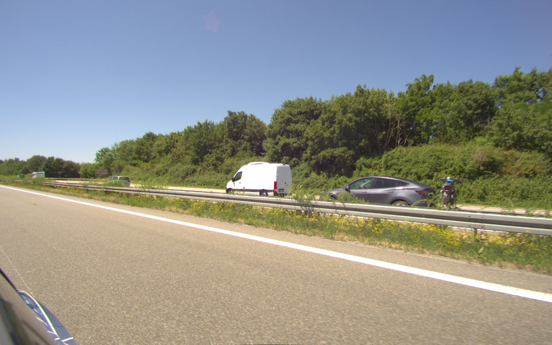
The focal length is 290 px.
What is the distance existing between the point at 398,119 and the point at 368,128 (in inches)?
306

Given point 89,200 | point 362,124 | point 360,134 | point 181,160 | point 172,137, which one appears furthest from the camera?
point 172,137

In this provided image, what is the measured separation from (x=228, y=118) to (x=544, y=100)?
150ft

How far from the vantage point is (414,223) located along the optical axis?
678cm

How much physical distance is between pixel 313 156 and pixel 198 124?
2932 cm

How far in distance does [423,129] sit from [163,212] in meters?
36.5

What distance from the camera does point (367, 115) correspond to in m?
32.1

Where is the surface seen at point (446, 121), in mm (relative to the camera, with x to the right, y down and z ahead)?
(21005, -5855, 34398)

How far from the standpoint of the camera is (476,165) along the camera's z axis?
24451mm

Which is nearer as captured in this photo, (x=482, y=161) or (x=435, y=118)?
(x=482, y=161)

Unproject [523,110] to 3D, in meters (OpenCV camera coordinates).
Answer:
(23.64, -5.56, 26.94)

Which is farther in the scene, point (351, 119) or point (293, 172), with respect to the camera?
point (351, 119)

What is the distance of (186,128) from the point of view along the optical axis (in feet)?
231

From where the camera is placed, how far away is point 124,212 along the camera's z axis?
11898 millimetres

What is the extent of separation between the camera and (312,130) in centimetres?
3536

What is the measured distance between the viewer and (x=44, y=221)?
937cm

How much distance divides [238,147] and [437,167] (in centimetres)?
3379

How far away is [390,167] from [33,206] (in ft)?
96.2

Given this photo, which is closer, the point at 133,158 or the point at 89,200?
the point at 89,200

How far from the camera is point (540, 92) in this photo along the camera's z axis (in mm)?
37818

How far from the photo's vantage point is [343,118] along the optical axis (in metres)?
33.6

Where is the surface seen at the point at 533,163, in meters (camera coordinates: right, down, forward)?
(21.02, -0.65, 23.06)

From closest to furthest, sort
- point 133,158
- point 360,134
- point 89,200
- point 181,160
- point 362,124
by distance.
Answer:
point 89,200 < point 362,124 < point 360,134 < point 181,160 < point 133,158
